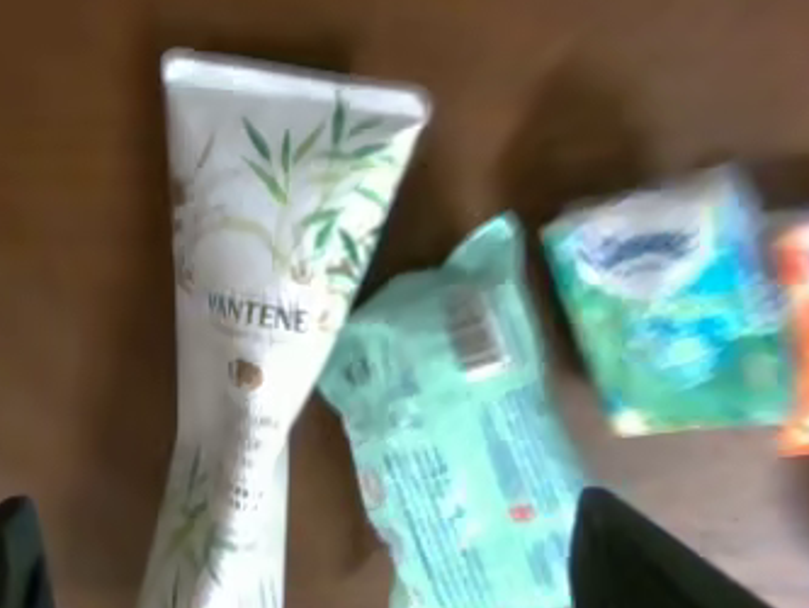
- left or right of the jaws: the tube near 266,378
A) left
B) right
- A)
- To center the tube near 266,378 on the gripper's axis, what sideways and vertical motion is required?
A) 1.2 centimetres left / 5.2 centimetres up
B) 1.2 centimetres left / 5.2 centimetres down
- B)
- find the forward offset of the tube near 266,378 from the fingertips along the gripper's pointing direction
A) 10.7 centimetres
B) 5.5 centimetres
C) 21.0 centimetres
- A)
